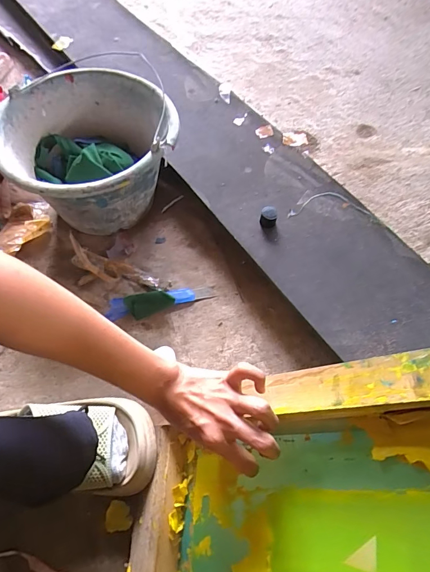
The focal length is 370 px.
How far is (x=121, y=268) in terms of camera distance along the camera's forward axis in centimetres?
56.9

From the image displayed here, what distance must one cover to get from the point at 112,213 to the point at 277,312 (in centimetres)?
28.7

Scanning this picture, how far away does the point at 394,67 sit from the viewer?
0.870 m

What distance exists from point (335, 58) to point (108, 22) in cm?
53.3

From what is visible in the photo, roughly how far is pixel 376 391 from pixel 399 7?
117.0 centimetres

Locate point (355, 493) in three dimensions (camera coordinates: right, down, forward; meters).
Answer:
(0.114, 0.168, 0.297)

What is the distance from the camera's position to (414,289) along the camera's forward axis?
0.512 metres

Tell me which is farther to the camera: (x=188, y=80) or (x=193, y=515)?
(x=188, y=80)

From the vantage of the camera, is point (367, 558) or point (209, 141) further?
point (209, 141)

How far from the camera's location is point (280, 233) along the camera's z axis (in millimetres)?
553

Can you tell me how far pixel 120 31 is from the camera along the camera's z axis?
798mm

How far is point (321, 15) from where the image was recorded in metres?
0.971

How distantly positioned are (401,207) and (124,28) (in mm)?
695

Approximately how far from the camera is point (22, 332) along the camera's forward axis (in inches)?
10.68

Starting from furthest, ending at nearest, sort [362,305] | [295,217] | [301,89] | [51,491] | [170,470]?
[301,89], [295,217], [362,305], [170,470], [51,491]

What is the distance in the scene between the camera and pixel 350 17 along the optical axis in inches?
38.24

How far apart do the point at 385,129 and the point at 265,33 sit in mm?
419

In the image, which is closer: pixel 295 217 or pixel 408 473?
pixel 408 473

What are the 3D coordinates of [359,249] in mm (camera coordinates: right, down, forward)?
(215, -54, 543)

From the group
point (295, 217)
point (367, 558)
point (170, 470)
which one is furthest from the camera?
point (295, 217)

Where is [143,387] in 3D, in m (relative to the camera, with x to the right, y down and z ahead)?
(-0.067, 0.095, 0.341)

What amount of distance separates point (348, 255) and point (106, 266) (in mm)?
366

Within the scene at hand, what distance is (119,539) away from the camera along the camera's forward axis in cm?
41.3
